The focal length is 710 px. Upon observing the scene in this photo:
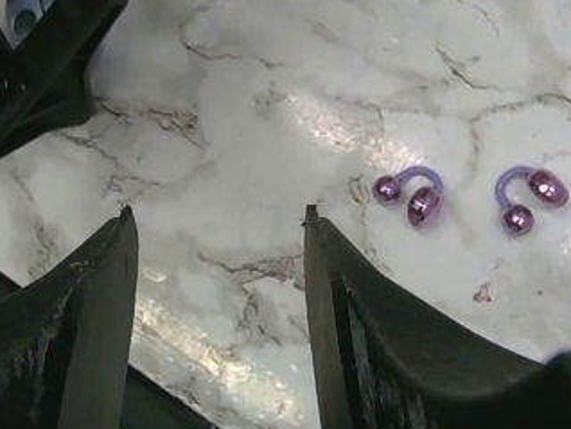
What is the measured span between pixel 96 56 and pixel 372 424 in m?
0.322

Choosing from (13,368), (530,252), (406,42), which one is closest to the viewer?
(13,368)

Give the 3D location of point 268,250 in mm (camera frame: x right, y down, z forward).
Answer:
(-8, 16, 326)

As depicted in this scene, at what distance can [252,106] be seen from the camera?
33.6cm

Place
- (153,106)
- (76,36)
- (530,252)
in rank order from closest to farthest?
(76,36), (530,252), (153,106)

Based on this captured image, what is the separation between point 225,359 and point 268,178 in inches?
3.33

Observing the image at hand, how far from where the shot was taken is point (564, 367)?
0.128 feet

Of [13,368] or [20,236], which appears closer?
[13,368]

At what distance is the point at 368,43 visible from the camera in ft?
1.070

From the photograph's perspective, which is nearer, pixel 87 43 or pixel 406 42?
pixel 87 43

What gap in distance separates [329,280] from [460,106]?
0.222 metres

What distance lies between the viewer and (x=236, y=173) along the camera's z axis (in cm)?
33.4

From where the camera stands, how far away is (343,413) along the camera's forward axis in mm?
99

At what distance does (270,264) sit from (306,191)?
0.037m

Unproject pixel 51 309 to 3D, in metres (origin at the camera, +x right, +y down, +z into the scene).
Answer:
(-0.032, 0.013, 0.097)

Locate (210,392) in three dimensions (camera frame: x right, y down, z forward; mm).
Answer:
(-34, 79, 325)

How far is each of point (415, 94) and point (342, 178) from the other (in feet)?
0.166

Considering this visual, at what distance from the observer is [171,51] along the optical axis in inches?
13.80

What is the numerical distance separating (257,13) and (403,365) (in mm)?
291

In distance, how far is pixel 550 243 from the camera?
29.8 centimetres

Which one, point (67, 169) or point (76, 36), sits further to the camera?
point (67, 169)

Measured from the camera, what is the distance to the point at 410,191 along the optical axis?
31.4cm

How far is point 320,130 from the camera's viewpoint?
327 mm
